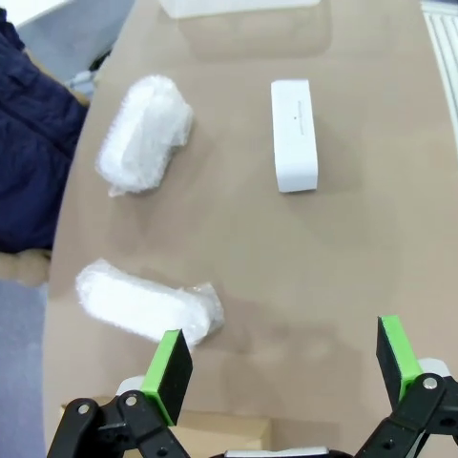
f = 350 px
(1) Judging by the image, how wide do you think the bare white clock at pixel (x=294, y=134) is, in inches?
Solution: 1.8 in
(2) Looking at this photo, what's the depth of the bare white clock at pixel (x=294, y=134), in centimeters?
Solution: 38.4 cm
